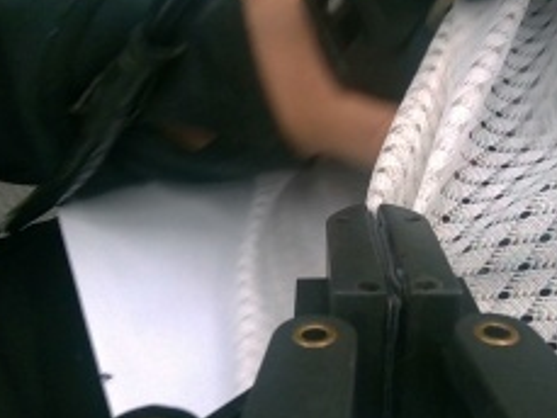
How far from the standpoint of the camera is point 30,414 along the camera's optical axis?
26.6cm

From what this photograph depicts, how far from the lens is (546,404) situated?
5.5 cm

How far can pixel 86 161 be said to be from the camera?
0.745 feet

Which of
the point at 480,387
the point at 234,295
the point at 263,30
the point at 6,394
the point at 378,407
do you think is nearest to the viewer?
the point at 480,387

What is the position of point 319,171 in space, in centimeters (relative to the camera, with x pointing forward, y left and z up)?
(24.9, -2.0, 1.8)

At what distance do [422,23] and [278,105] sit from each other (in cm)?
5.5

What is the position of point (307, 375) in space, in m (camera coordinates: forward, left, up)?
(0.063, -0.004, -0.020)

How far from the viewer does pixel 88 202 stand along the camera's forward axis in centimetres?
25.3

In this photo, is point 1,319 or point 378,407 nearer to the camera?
point 378,407

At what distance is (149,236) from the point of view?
0.237 metres

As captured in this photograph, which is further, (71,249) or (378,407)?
(71,249)

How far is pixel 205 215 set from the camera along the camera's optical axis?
24.4cm

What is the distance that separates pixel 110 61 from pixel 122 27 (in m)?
0.014

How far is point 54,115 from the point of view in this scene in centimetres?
22.2

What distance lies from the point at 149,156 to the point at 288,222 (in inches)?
2.56

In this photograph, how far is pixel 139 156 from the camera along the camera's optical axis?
23.1 centimetres

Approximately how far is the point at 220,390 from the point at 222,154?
0.088 m

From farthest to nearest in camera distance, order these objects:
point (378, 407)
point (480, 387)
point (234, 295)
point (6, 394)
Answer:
1. point (6, 394)
2. point (234, 295)
3. point (378, 407)
4. point (480, 387)

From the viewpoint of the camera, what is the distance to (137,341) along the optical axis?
0.204 metres

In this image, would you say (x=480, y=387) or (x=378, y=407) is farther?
(x=378, y=407)

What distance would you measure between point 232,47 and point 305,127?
3.7cm

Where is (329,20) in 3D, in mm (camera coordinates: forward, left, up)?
(157, -15, 56)

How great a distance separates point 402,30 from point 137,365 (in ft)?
0.482
